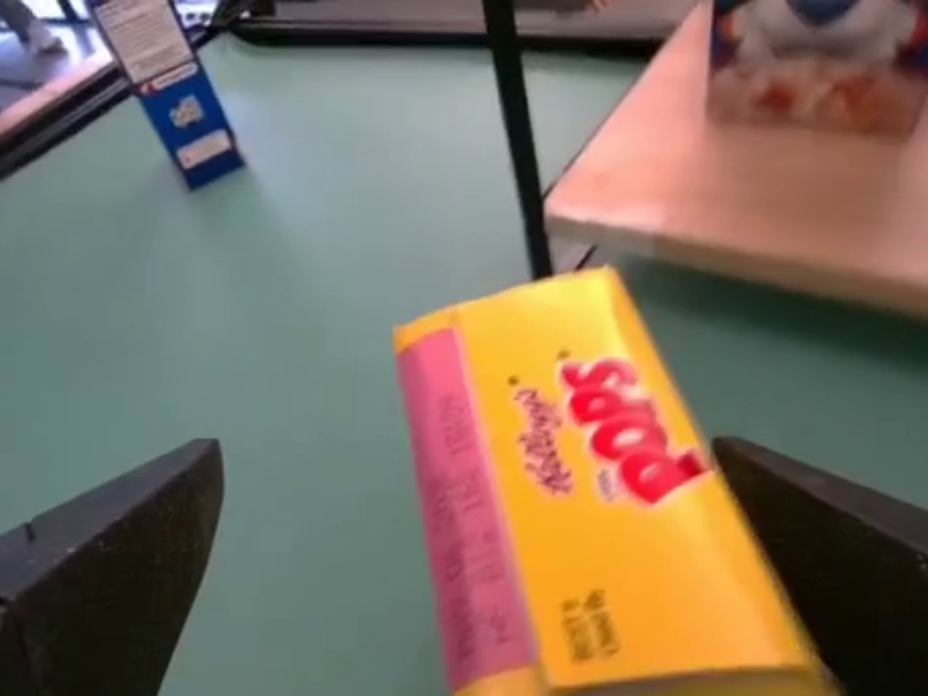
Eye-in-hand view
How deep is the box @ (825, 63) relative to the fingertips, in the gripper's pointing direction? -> 157 millimeters
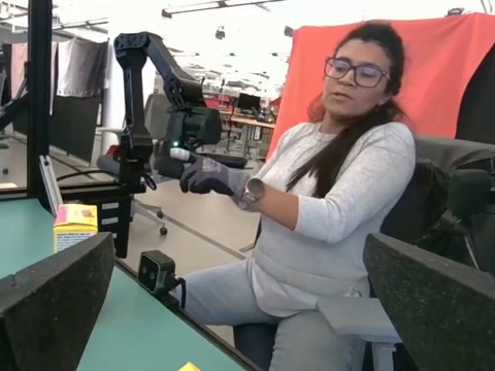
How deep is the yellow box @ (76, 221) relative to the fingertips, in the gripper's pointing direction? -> 224 millimeters
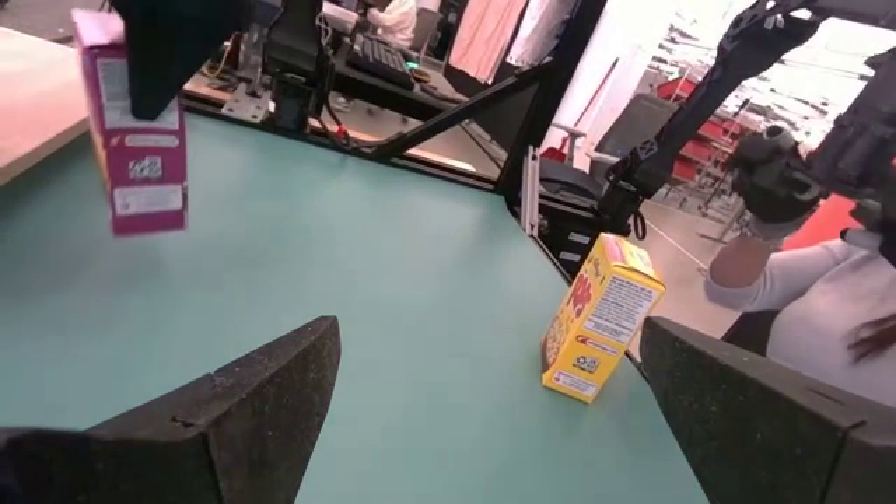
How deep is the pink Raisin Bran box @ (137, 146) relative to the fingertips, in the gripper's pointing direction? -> 158 millimeters
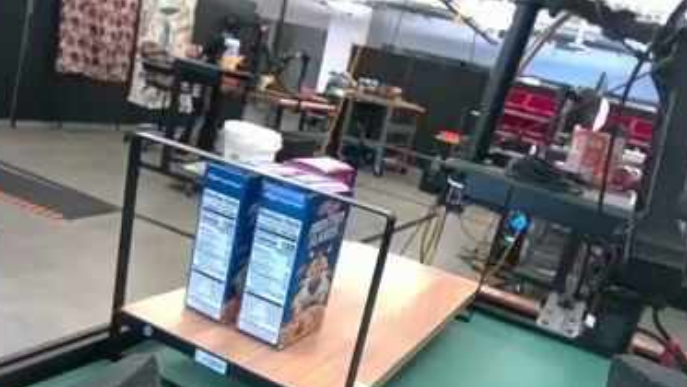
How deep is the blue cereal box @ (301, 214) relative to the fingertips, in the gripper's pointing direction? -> 305 millimeters
